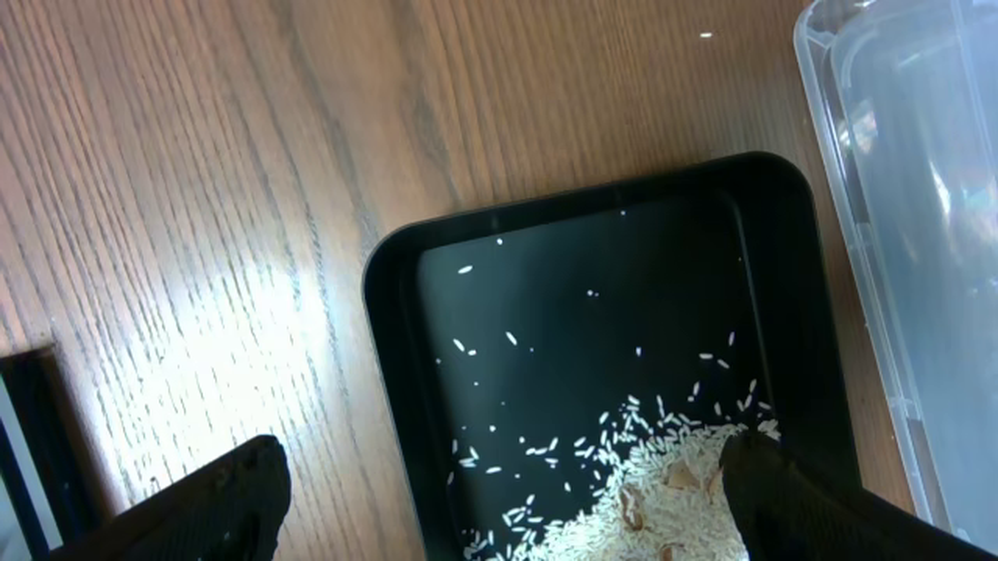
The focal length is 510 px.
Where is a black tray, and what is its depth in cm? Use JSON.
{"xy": [691, 243], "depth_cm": 24.2}
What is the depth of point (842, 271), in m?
0.253
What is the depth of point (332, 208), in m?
0.229
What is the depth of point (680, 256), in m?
0.242
